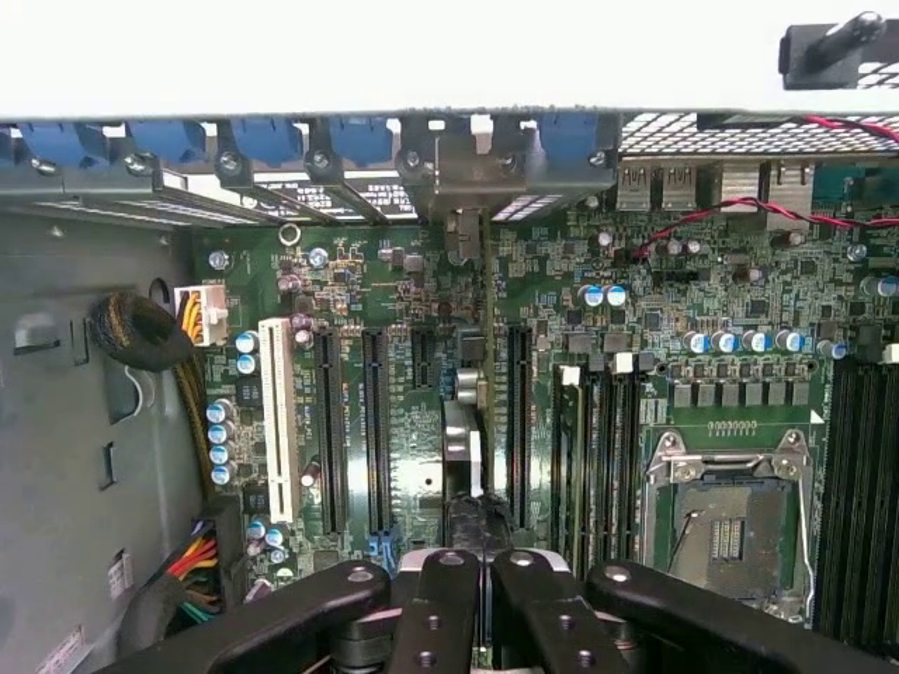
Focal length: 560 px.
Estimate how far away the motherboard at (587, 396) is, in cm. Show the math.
Actual size ≈ 27.5 cm
Edges: (206, 369), (833, 414)
Apparent size = √((833 - 206)² + (414 - 369)²) = 629 px
Distance from the camera = focal length × actual size / apparent size = 560 × 27.5 / 629 = 24.5 cm
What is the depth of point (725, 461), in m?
0.24
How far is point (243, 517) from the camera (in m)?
0.24
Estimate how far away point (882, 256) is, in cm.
23.4
